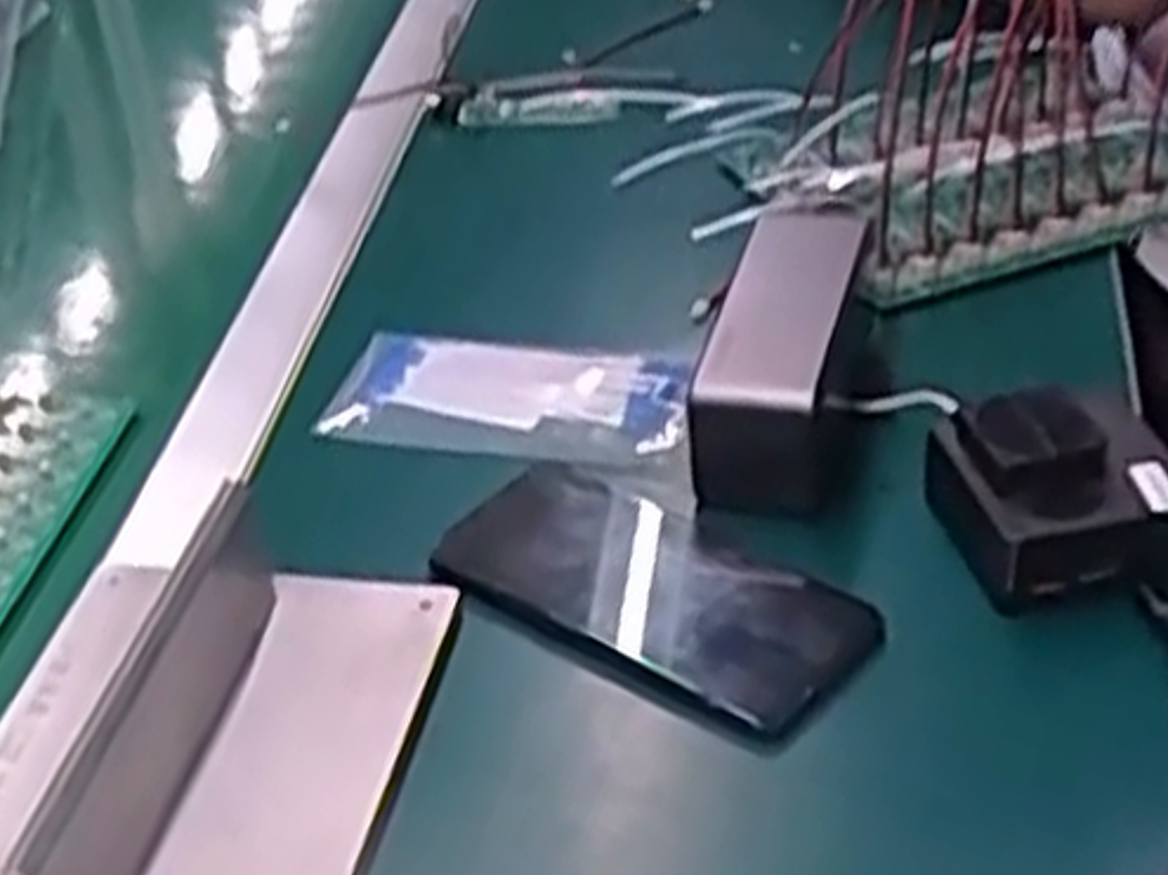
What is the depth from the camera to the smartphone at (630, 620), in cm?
60.7
